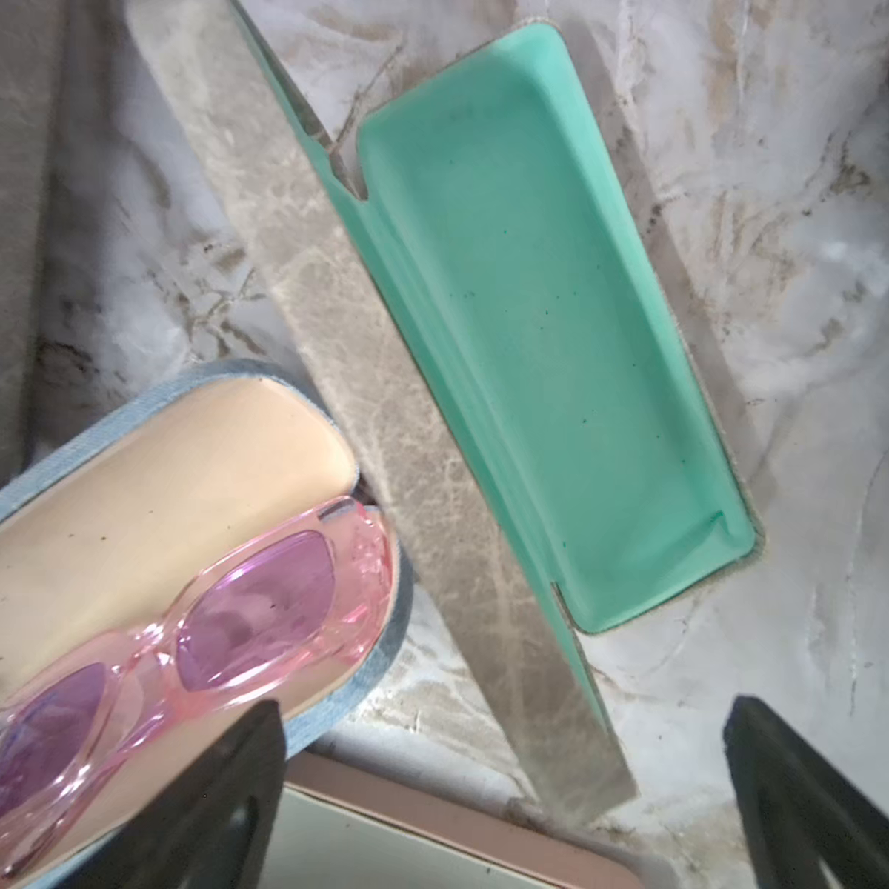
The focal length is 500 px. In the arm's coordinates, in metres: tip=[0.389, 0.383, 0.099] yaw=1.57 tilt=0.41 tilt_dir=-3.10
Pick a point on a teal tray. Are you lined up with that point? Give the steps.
Teal tray: pixel (493, 232)
Spot straight below the gripper: (513, 728)
Gap right in the image ≈ -0.008 m
Gap up in the image ≈ 0.109 m
Image right, in the arm's axes = (cos(yaw), sin(yaw)) = (cos(1.57), sin(1.57)) = (0.001, 1.000)
Image up, in the arm's axes = (-sin(yaw), cos(yaw)) = (-1.000, 0.001)
Move = gap right × image right + gap up × image up = -0.008 × (0.001, 1.000) + 0.109 × (-1.000, 0.001) = (-0.109, -0.008) m
Target = tip + move = (0.389, 0.383) + (-0.109, -0.008) = (0.280, 0.375) m
Length of the move = √((-0.109)² + (-0.008)²) = 0.109 m
Lined up (within 0.02 m)? 0.109 ≥ 0.02, so no
